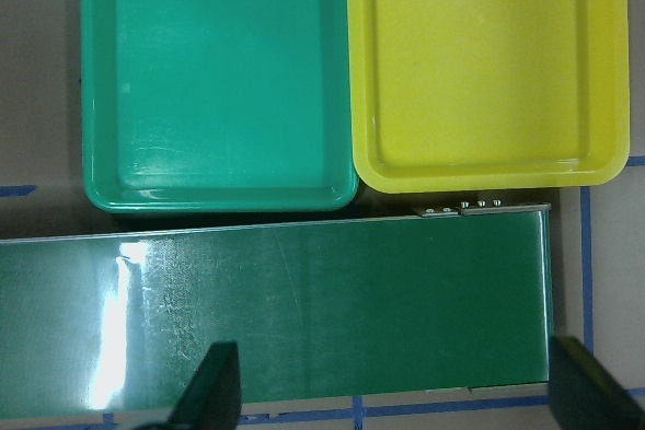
<question>In a straight line, is the green tray at (217, 104) within 800 mm of where the gripper's fingertips are?</question>
<answer>yes</answer>
<question>Which way must the yellow tray at (487, 11) move to reach the green tray at (217, 104), left or right?</question>
<answer>left</answer>
<question>Which way in the image, up or down, should the robot move the green tray at (217, 104) to put it at the yellow tray at (487, 11)?</question>
<answer>up</answer>
